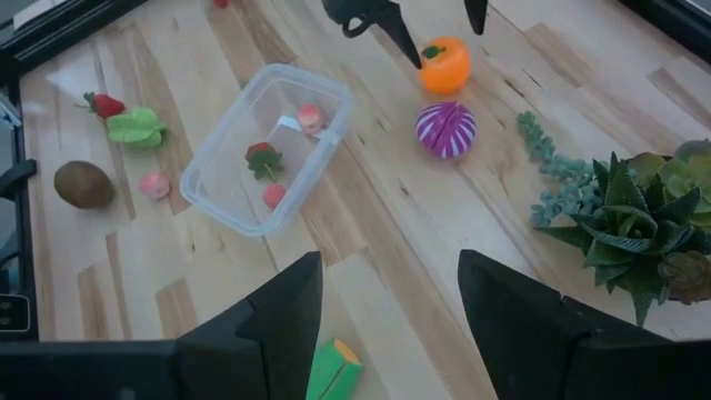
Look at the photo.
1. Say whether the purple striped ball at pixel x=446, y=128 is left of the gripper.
no
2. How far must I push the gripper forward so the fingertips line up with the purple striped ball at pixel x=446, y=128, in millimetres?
232mm
